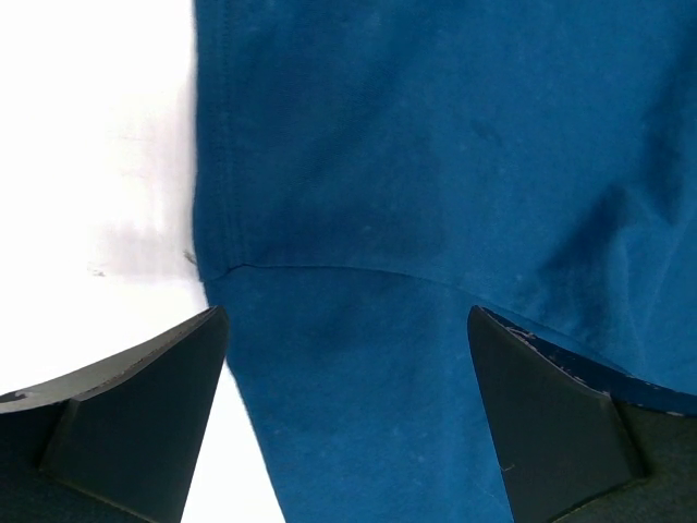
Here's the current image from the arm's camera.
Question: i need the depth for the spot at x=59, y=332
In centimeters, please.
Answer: 16 centimeters

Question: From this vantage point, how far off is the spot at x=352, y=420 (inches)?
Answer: 7 inches

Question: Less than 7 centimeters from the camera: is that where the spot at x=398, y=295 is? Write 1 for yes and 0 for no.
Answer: 0

